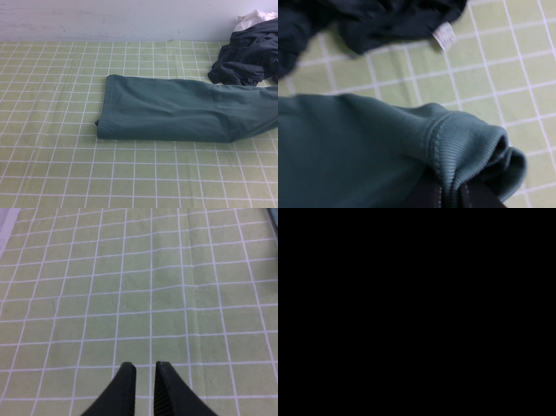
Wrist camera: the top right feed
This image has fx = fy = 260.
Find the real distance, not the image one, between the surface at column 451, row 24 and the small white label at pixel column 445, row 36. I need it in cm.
1.9 centimetres
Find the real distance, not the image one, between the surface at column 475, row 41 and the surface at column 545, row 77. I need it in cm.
9.8 centimetres
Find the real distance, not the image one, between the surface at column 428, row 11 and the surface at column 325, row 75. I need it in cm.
13.6 centimetres
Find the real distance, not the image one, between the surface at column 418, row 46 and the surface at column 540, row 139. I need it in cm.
18.4 centimetres
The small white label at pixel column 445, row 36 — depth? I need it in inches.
12.2 inches
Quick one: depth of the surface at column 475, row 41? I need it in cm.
31.9 centimetres
